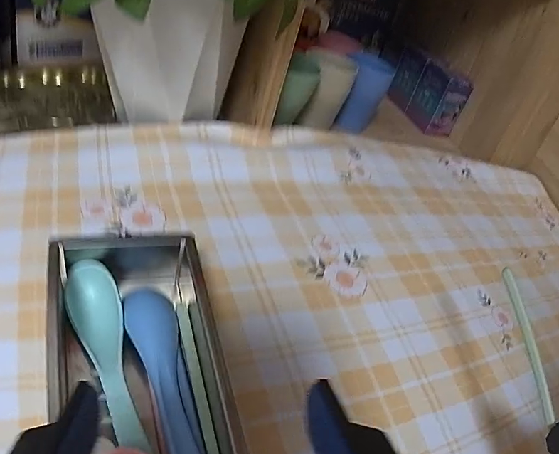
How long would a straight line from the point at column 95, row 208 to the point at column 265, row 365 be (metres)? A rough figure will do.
Just about 0.19 m.
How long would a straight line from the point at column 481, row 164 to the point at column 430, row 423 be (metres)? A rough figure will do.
Just about 0.47 m.
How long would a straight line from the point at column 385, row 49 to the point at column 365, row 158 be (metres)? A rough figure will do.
Just about 0.38 m.
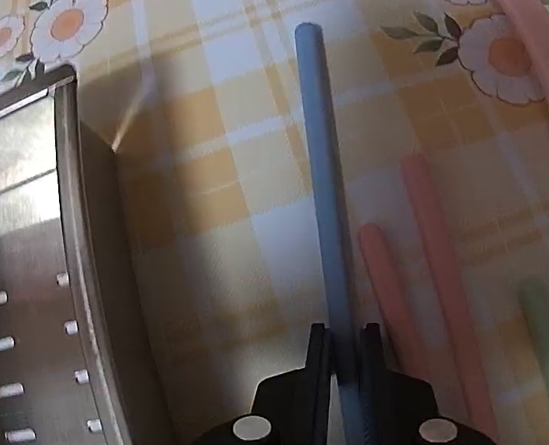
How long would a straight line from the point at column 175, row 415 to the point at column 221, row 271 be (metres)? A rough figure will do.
Just about 0.05 m.
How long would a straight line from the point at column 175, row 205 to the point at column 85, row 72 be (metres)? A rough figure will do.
Just about 0.07 m.
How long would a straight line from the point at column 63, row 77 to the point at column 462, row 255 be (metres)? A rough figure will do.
Just about 0.12 m.
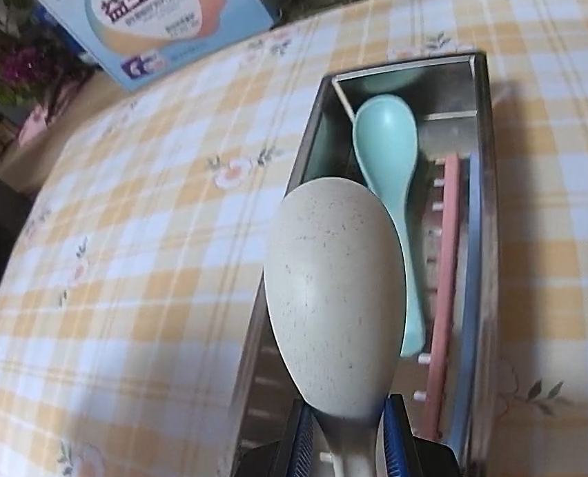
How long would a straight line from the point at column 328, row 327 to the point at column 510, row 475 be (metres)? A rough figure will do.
Just about 0.10 m.
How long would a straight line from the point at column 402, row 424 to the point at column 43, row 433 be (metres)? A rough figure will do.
Just about 0.30 m.
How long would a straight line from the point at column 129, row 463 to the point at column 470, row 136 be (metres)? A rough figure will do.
Just about 0.27 m.
